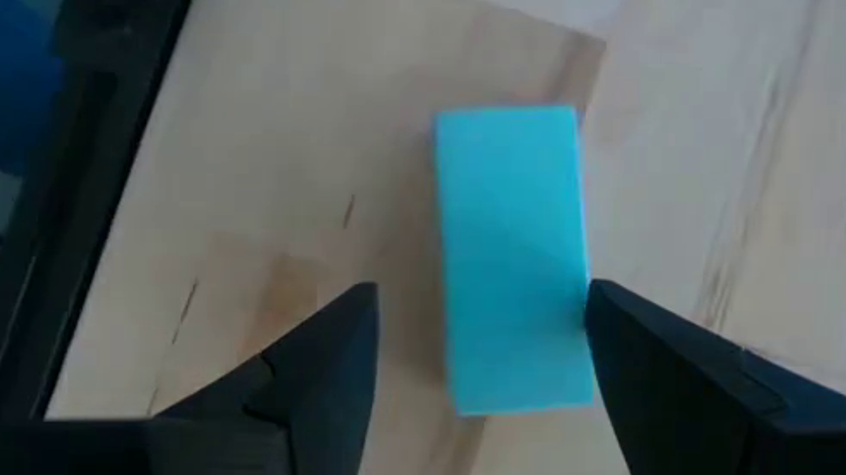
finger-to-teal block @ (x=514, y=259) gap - 1 centimeter
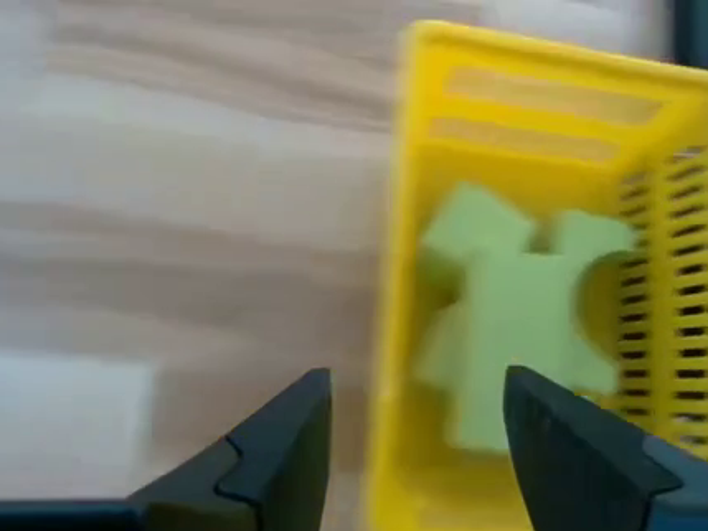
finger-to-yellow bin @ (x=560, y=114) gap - 13 centimeters
